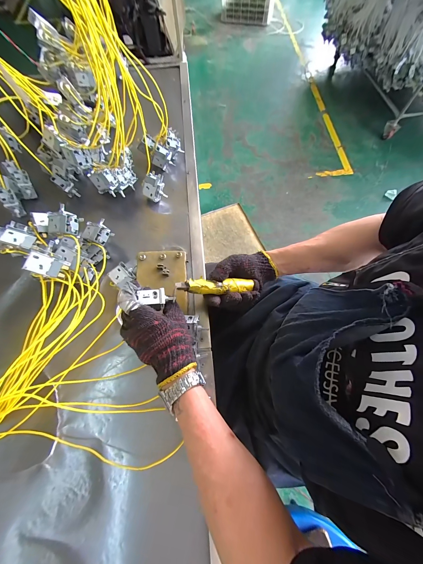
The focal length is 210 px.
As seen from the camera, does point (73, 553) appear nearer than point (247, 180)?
Yes

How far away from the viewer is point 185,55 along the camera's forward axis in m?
1.68

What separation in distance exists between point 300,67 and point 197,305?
6.895ft

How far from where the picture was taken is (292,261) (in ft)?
1.29

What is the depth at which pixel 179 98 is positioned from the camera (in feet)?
2.07

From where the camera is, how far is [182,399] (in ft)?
0.87

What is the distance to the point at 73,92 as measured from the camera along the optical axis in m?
0.47

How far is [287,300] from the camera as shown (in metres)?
0.44

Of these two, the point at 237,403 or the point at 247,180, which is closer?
the point at 237,403

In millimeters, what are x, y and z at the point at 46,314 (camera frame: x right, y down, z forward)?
(-272, 54, 357)

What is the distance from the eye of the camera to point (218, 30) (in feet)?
6.02

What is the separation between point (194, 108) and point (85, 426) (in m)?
2.05

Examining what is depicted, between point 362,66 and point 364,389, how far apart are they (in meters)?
1.95

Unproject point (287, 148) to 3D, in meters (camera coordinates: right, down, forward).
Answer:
(0.507, -0.886, 1.425)

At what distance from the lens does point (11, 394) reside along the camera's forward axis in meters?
0.28

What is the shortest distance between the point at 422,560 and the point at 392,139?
202.6cm

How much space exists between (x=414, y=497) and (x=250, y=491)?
0.482 ft

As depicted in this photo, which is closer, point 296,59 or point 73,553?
point 73,553

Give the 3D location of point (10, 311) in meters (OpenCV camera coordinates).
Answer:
(-0.400, 0.059, 0.433)

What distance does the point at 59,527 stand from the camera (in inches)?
11.71

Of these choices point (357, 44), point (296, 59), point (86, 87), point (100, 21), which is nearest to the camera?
point (100, 21)

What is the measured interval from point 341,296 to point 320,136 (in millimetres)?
1656

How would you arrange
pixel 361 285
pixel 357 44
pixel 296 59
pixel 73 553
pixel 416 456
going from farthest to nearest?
pixel 296 59
pixel 357 44
pixel 73 553
pixel 361 285
pixel 416 456
